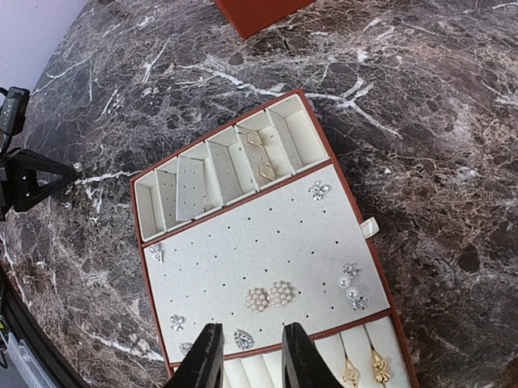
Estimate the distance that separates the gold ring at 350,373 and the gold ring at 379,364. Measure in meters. 0.016
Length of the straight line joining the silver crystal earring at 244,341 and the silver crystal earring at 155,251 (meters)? 0.087
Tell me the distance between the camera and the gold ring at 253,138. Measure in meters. 0.192
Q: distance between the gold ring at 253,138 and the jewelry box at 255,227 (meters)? 0.065
